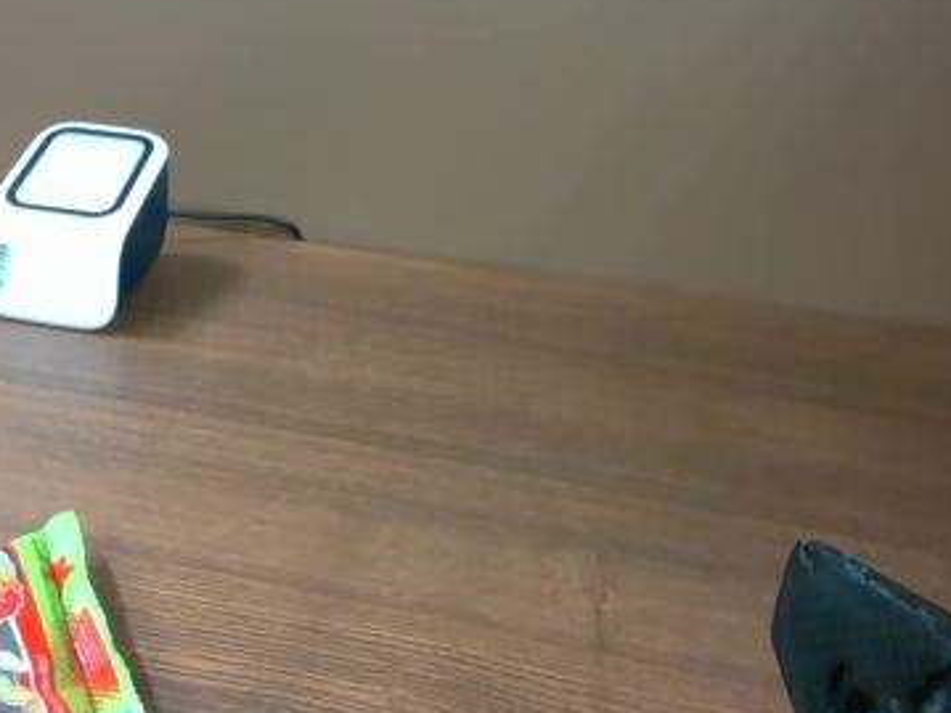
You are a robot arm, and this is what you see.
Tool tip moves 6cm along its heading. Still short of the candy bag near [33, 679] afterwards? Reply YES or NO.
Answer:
YES.
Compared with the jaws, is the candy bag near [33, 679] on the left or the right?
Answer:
Left.
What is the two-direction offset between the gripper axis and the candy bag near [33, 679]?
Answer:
10.0cm to the left; 15.0cm down.
